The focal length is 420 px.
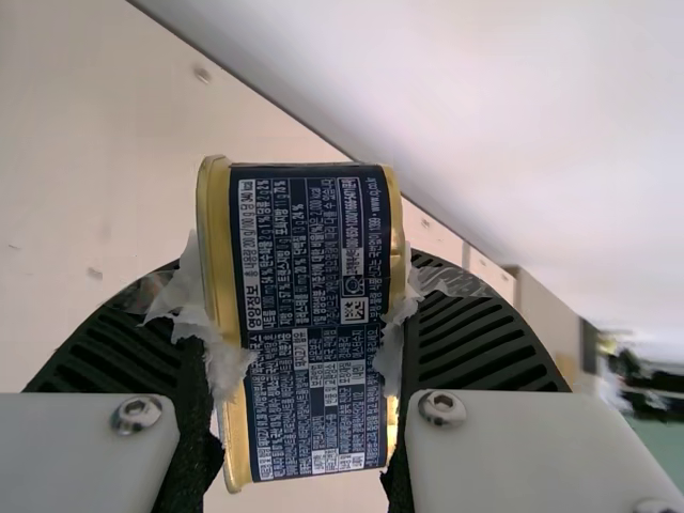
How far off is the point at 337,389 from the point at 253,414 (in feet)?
0.07

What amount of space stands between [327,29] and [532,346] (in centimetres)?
38.3

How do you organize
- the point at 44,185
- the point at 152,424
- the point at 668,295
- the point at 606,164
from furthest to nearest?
the point at 668,295 → the point at 606,164 → the point at 44,185 → the point at 152,424

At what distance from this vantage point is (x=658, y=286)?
1012mm

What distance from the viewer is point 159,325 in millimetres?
93

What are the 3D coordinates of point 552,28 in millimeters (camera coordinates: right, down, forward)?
(190, -200, 373)

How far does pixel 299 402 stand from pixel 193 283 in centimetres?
4.0

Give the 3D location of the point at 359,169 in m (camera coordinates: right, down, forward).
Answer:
(0.004, -0.020, 0.103)

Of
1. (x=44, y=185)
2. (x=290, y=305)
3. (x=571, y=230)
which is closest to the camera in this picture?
(x=290, y=305)

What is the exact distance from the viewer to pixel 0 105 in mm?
269

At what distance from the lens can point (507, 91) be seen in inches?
17.79

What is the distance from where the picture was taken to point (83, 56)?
12.10 inches

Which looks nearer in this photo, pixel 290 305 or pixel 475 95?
pixel 290 305

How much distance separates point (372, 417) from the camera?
0.11 m

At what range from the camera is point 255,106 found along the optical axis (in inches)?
16.80

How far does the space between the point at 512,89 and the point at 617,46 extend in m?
0.10

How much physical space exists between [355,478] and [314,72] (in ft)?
1.54

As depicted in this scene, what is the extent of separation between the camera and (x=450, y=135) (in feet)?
1.75

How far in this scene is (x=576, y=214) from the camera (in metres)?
0.69

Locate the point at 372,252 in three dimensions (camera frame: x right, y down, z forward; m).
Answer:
(0.007, 0.001, 0.100)

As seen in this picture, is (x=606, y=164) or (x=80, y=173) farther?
(x=606, y=164)

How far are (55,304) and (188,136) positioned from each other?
0.565 ft

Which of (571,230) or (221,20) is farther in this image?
(571,230)
